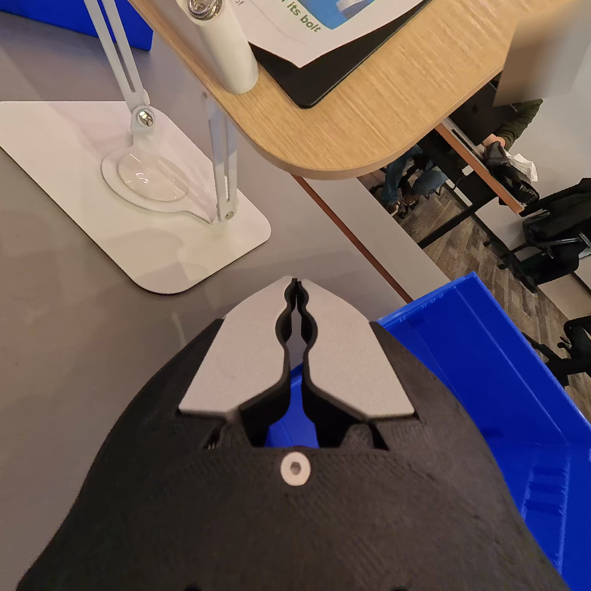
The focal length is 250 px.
- Can you tell me whether the wooden shelf seen at x=383, y=105 or the grey table seen at x=63, y=319 is closer to the camera?
- The wooden shelf.
- Can you tell me whether the blue bin seen at x=480, y=351 or the surface at x=213, y=390 is closer to the camera?
- The surface at x=213, y=390.
- Can you tell me whether the surface at x=66, y=481 or the surface at x=89, y=230 is closer to the camera?
- The surface at x=66, y=481.
